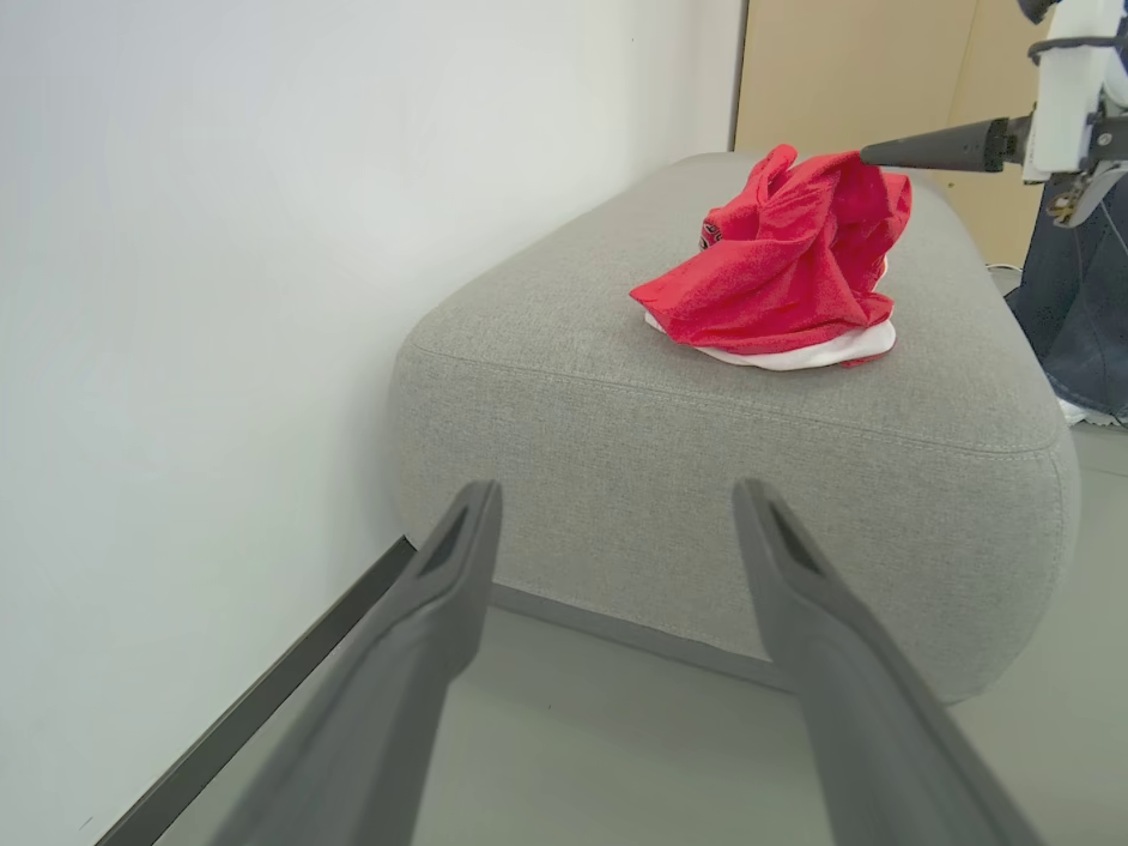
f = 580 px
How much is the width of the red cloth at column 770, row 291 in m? 0.149 meters
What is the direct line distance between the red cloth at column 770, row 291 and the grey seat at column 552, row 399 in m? 0.168 meters
